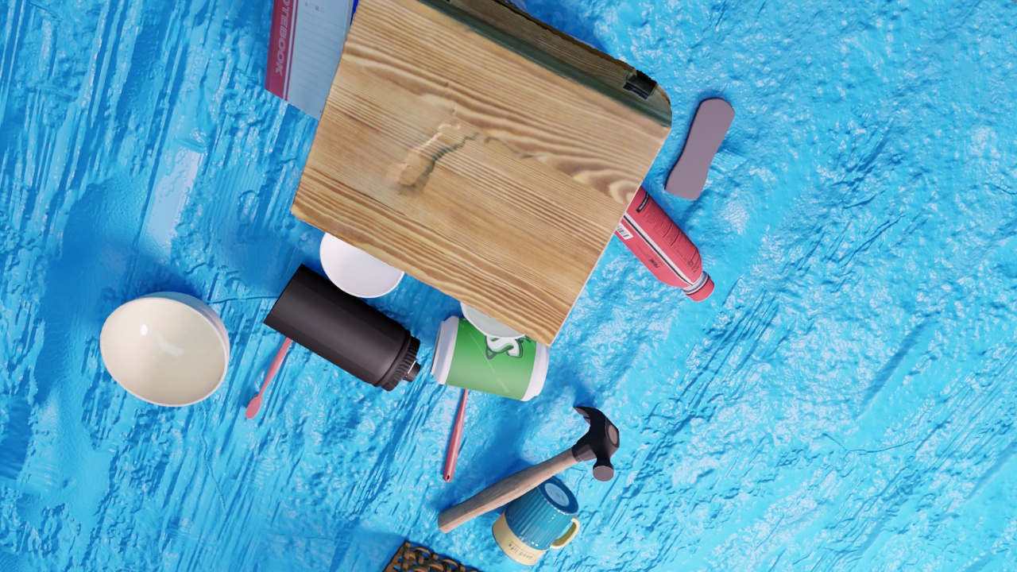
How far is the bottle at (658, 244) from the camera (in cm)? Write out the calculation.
Edge pixels: (627, 208), (708, 297)
Real size across the line of sight ≈ 14.7 cm
Size in pixels = sqrt((708 - 627)^2 + (297 - 208)^2) = 120 px
Focal length ≈ 730 px
Distance = focal length * real size / size in pixels = 730 * 14.7 / 120 = 89.4 cm
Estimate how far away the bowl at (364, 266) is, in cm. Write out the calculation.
Edge pixels: (319, 246), (397, 286)
Real size across the line of sight ≈ 10.6 cm
Size in pixels = sqrt((397 - 319)^2 + (286 - 246)^2) = 88 px
Distance = focal length * real size / size in pixels = 730 * 10.6 / 88 = 87.9 cm
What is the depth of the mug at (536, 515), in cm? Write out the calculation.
Edge pixels: (497, 544), (575, 496)
Real size across the line of sight ≈ 13.2 cm
Size in pixels = sqrt((575 - 497)^2 + (544 - 496)^2) = 92 px
Distance = focal length * real size / size in pixels = 730 * 13.2 / 92 = 104.7 cm
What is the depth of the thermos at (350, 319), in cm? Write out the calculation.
Edge pixels: (281, 292), (416, 375)
Real size across the line of sight ≈ 19.9 cm
Size in pixels = sqrt((416 - 281)^2 + (375 - 292)^2) = 158 px
Distance = focal length * real size / size in pixels = 730 * 19.9 / 158 = 91.9 cm
